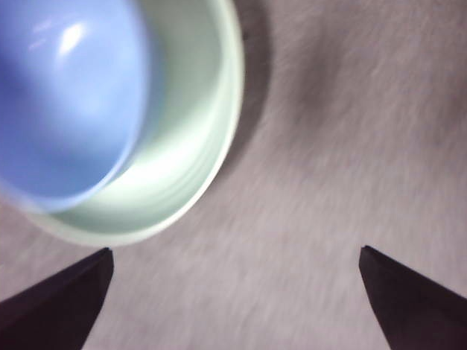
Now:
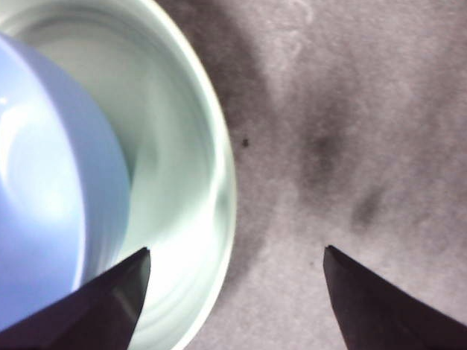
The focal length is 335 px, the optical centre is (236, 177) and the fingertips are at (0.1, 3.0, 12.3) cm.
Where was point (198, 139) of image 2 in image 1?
[212, 44]
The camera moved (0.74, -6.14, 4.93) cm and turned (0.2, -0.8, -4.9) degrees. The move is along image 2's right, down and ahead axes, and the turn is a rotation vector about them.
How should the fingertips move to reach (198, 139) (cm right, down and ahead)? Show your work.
Same point in image 1: (212, 44)
Lens distortion: small
With the camera's turn undone = (212, 44) rotated by (-0.2, 0.8, 4.9) degrees = (228, 44)
Parallax in y = 44 - 139 = -95 px
Pixels from centre = 44 - 177 = -133 px
Depth = (focal length * move down - pixels from centre * move ahead) / parallax = (335 * (-6.14) - (-133) * 4.93) / (-95) = (-2056.9 - (-655.69)) / (-95) = -1401.21 / (-95) = 14.7 cm
Right of the camera = (x - centre x) * depth / focal length = (198 - 236) * 14.7 / 335 = -1.7 cm
Down from the camera = (y - centre y) * depth / focal length = (139 - 177) * 14.7 / 335 = -1.7 cm
From the fingertips = (right, down, depth) - fingertips = (-1.7, -1.7, 14.7) - (0.1, 3.0, 12.3) = (-1.8, -4.7, 2.4) cm
Between the fingers? no
